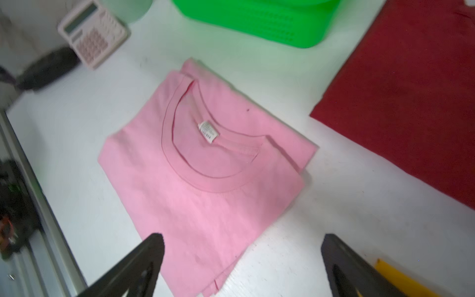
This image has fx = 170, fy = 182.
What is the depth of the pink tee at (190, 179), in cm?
22.0
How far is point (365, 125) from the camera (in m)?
0.189
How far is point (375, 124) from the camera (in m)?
0.186
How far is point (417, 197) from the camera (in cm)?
17.0
